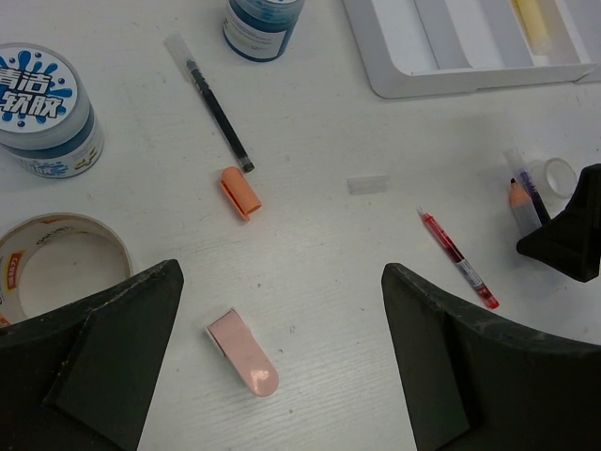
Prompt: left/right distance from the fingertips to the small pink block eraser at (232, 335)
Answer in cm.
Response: left: 3.8 centimetres

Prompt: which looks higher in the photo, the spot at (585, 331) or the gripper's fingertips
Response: the gripper's fingertips

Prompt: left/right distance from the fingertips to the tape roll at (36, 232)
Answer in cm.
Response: left: 16.6 centimetres

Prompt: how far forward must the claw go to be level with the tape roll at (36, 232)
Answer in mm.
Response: around 69 millimetres

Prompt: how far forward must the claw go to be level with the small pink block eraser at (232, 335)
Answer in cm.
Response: around 2.4 centimetres

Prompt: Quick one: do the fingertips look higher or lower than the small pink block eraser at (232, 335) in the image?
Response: higher

